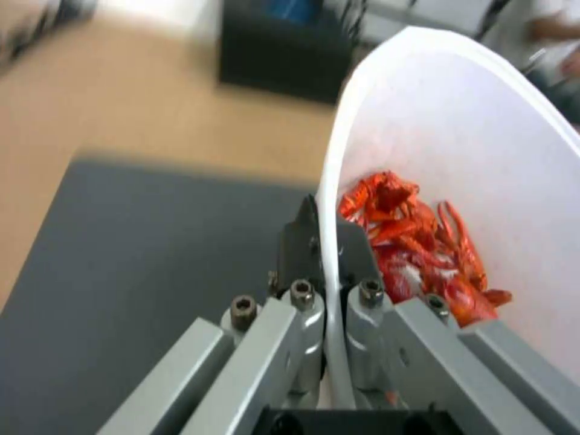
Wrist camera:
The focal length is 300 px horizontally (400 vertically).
Compute the depth of the spot at pixel (235,179) in camera coordinates. Measure in cm.
Answer: 36.8
What distance is the spot at pixel (521,43) from the camera at, in cm?
Answer: 165.3
Which is nearer to us in this shot, the spot at pixel (144,115) or the spot at pixel (488,282)?
Answer: spot at pixel (488,282)
For this image, determine the depth of the spot at pixel (257,154). Measure in cm.
Answer: 40.5
How much distance separates the camera from the spot at pixel (40,384), in cm?
Answer: 21.4
Estimate the distance from the camera to the spot at pixel (191,182). Measure in cm.
Answer: 34.9
